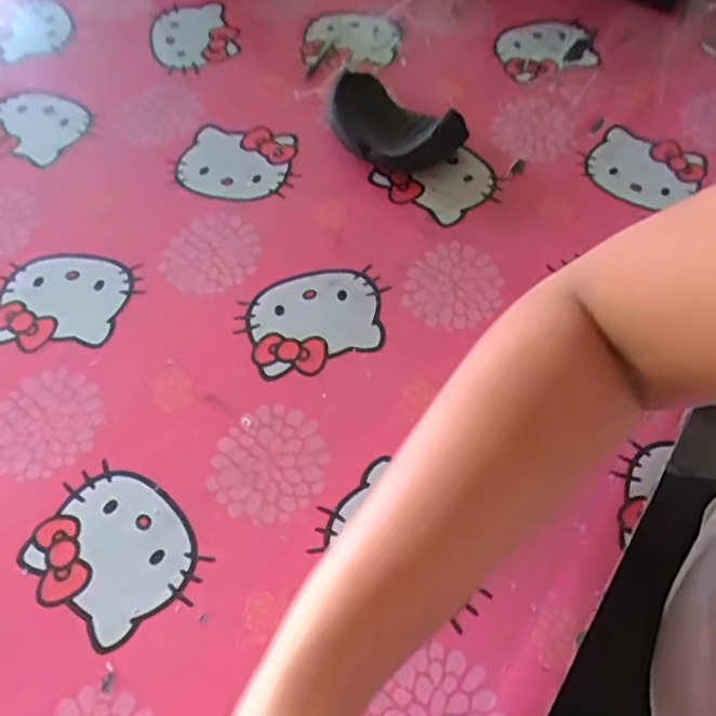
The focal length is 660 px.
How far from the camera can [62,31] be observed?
0.54 m

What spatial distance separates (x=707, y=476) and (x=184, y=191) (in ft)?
1.48

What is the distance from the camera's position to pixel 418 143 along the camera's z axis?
456mm

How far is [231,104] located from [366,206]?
0.15 meters

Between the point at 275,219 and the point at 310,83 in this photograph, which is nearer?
the point at 275,219

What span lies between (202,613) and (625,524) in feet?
0.73

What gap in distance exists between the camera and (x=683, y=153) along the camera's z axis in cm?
47.7

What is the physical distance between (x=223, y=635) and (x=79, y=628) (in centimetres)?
7.0

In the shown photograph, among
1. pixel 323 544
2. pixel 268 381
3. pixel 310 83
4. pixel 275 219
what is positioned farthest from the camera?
pixel 310 83

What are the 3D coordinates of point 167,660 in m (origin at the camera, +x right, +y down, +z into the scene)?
(-0.090, 0.143, 0.310)

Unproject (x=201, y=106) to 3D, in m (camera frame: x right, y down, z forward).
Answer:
(-0.119, -0.192, 0.501)

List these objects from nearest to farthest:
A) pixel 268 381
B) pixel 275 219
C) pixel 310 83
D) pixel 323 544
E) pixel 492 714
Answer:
pixel 492 714 → pixel 323 544 → pixel 268 381 → pixel 275 219 → pixel 310 83

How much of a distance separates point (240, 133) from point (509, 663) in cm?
39.0

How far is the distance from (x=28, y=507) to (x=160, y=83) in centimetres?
34.0

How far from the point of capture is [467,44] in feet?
1.75

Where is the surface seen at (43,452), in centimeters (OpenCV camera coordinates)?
(-17.3, 5.2, 36.1)

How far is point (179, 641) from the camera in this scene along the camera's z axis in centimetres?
31.4

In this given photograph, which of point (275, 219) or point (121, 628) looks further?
point (275, 219)

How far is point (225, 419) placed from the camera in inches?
14.71

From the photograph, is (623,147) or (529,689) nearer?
(529,689)

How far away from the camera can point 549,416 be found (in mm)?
285

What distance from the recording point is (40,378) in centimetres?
38.5

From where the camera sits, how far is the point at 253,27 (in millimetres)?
545
